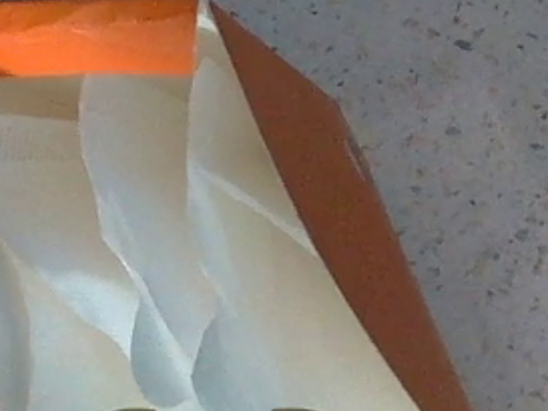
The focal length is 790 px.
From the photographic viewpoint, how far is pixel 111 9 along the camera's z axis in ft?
0.345

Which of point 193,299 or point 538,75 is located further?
point 538,75

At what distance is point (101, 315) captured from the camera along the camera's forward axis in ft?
0.388

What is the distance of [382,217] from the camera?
8.43 inches

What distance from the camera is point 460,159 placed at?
9.17 inches

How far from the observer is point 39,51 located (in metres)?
0.111

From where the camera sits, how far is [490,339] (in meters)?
0.227

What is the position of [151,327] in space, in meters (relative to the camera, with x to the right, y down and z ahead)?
(-0.018, 0.018, 0.114)

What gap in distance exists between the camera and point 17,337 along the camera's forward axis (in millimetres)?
120

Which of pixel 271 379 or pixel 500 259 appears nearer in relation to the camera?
pixel 271 379

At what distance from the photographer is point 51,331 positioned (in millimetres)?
120

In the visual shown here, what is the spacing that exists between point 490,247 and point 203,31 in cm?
14.7

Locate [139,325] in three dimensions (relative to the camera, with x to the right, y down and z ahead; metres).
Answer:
(-0.020, 0.017, 0.115)

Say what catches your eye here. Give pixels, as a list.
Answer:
- orange box (340, 233)

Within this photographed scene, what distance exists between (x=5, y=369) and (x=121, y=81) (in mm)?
48

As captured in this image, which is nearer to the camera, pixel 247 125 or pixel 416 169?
pixel 247 125

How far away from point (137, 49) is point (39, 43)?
15 millimetres
